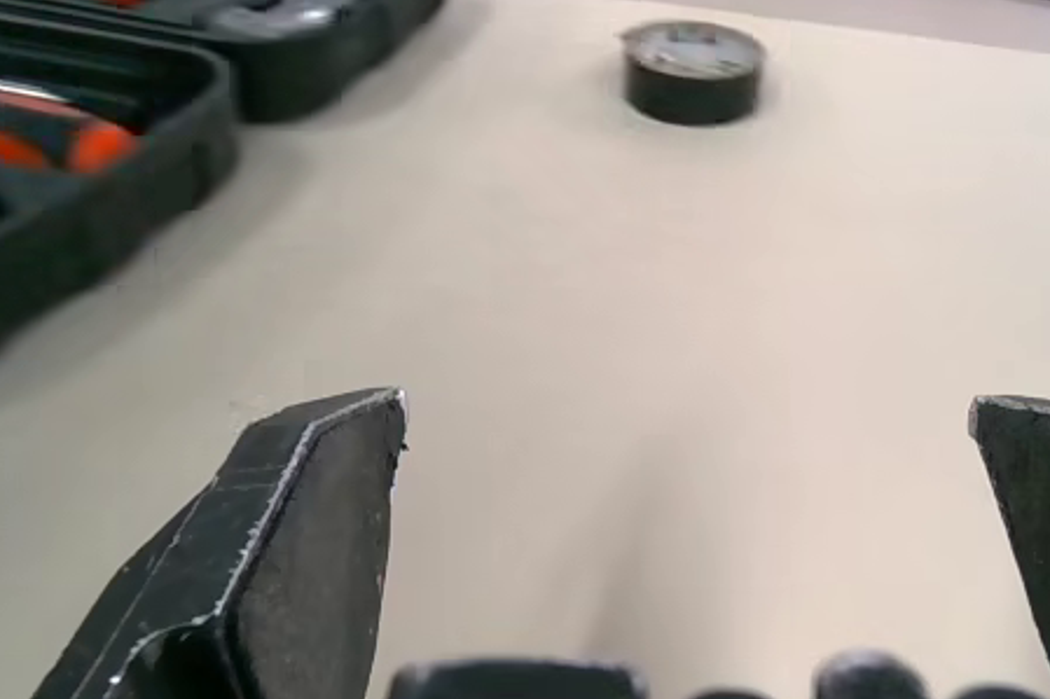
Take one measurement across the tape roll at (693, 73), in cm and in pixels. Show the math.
Real size ≈ 4.7 cm
Edges: (625, 73), (763, 73)
Size in the image = 763 − 625 = 138 px
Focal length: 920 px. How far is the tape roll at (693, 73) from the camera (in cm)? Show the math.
Distance = focal length × real size ÷ size in the image = 920 × 4.7 ÷ 138 = 31.3 cm
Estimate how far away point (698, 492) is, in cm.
18.1
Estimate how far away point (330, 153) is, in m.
0.277
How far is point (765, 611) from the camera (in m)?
0.161
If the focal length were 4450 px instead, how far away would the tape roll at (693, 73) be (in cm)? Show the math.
Distance = focal length × real size ÷ size in the image = 4450 × 4.7 ÷ 138 = 151.6 cm
